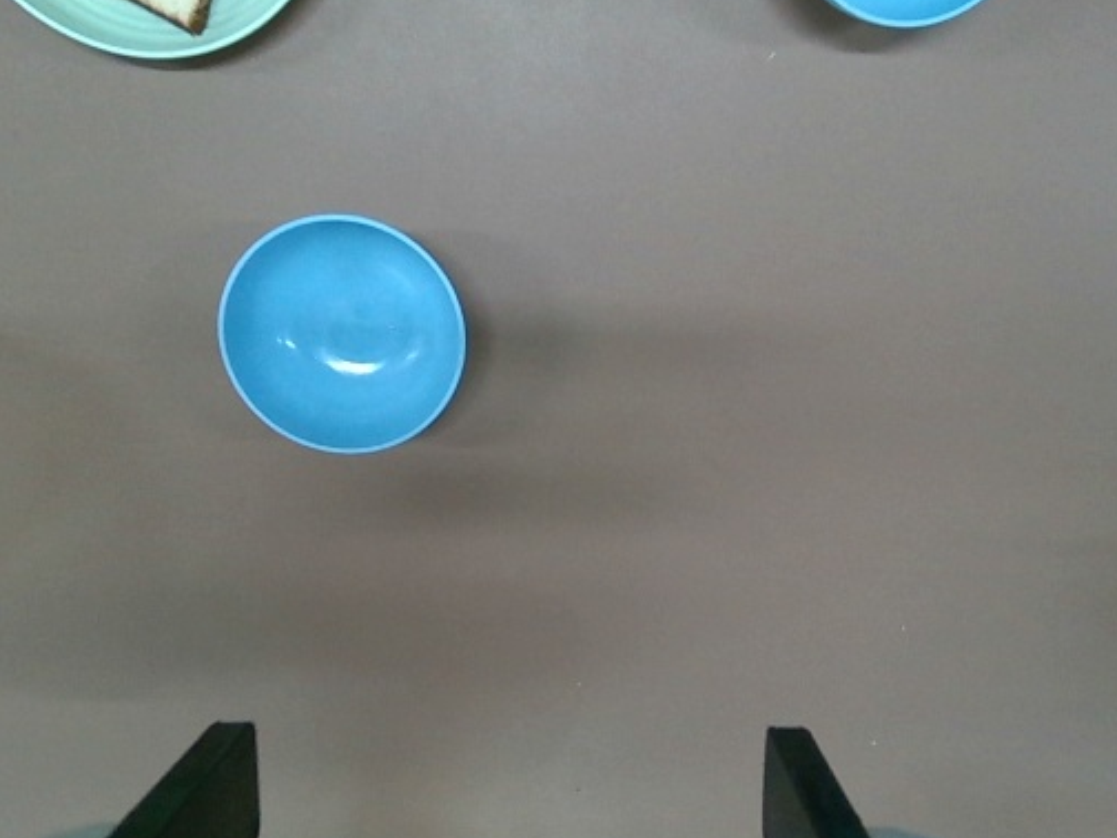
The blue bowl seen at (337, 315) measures 0.133 meters across.
